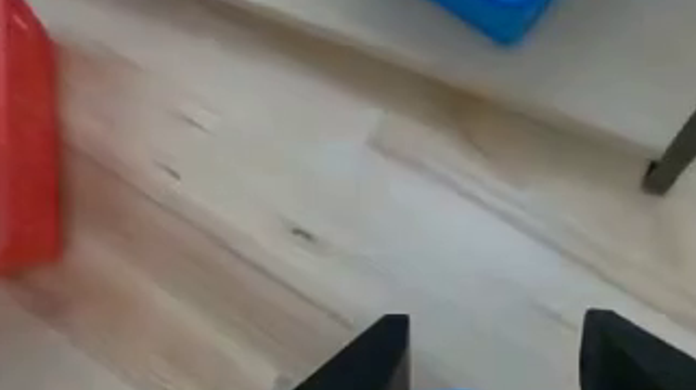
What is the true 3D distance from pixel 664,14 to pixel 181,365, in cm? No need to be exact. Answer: My estimate is 26 cm.
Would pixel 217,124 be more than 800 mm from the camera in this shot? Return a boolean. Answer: false
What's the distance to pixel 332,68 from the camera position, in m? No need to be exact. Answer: Roughly 0.36 m from the viewpoint.
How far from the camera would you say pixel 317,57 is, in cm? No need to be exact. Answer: Maybe 36 cm.
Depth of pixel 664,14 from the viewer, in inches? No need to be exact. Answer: I'd say 11 in.
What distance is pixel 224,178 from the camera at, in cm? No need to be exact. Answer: Pixel 224,178 sits about 36 cm away.
